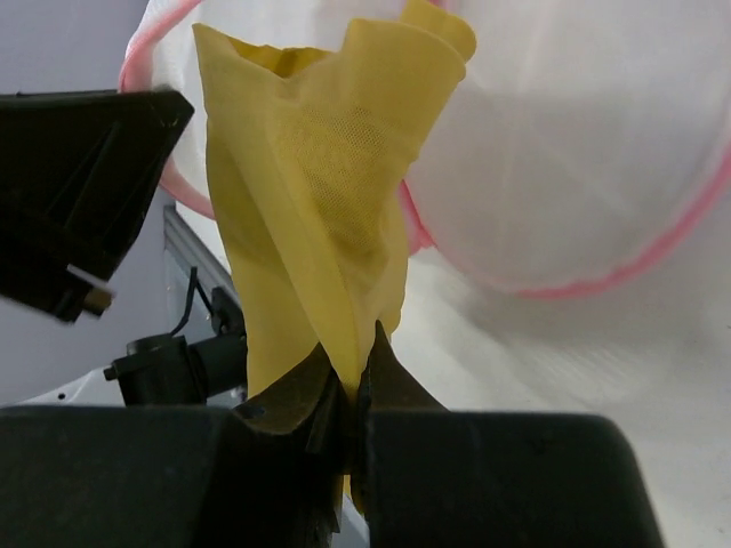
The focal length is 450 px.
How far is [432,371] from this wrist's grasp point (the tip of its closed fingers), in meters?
0.167

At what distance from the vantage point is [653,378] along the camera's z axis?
0.195 metres

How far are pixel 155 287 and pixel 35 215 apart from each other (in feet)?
2.103

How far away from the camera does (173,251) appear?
681 millimetres

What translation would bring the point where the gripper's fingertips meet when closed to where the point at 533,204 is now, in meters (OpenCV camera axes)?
(0.084, -0.051, 0.071)

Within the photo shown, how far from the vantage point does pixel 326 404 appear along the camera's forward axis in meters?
0.079

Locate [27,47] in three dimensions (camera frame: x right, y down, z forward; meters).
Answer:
(-0.376, -0.244, 0.482)

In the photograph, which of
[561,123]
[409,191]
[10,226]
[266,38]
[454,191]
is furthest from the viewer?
[266,38]

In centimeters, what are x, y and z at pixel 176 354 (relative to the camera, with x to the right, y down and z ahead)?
(-19.6, 8.2, 44.1)

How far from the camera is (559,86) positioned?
0.196 metres

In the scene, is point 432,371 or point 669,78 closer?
point 669,78

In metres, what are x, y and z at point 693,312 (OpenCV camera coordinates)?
(0.128, 0.016, 0.178)

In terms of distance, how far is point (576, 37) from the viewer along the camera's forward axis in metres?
0.186

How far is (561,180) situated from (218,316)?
1.522 ft

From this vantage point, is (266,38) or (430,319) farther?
(266,38)

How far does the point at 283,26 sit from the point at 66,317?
0.291 m

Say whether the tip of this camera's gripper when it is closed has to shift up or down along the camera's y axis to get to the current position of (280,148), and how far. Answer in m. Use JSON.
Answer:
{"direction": "up", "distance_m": 0.050}

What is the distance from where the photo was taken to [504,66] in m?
0.212

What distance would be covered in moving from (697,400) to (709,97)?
119 mm

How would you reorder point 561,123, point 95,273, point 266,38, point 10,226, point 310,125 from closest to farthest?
point 310,125, point 10,226, point 95,273, point 561,123, point 266,38

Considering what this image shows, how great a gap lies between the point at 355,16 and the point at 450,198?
13.6cm

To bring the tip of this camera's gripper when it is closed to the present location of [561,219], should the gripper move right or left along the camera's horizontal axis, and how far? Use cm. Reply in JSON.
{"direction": "right", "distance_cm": 9.4}

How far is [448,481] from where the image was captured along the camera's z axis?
0.030m

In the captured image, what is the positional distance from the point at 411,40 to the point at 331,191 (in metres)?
0.045

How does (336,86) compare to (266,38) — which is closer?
(336,86)

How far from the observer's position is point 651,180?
180mm

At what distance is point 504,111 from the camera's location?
0.712ft
